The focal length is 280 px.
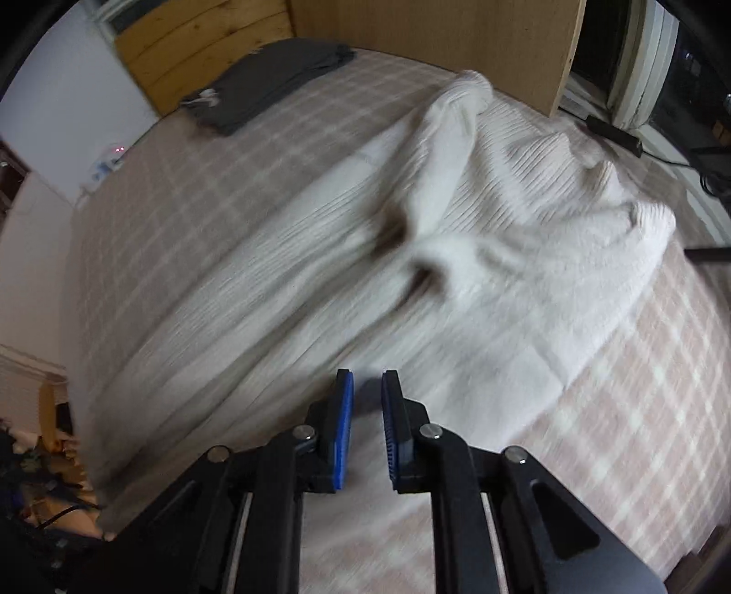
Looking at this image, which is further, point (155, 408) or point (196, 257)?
point (196, 257)

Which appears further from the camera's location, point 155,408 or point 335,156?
point 335,156

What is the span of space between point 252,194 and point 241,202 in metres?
0.011

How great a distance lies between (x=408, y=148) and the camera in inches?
6.87

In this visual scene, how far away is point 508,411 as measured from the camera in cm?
11.1

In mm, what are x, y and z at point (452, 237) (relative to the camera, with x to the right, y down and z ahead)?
(48, -36, 148)

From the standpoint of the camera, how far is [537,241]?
0.139 meters

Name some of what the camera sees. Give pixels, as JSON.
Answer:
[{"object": "bed", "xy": [640, 411]}]

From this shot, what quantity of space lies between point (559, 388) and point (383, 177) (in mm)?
163

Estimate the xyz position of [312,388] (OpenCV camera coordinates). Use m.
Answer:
(-0.026, 0.040, 0.128)

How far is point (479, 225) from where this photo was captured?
151 millimetres

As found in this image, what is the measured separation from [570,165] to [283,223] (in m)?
0.220

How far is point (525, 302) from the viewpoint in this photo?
12.9 centimetres

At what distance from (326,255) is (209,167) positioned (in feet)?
0.613

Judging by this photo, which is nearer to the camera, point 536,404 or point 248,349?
point 536,404

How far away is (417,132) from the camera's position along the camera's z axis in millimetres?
178

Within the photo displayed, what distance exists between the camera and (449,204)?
160 millimetres

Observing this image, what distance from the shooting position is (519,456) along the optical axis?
0.202 feet
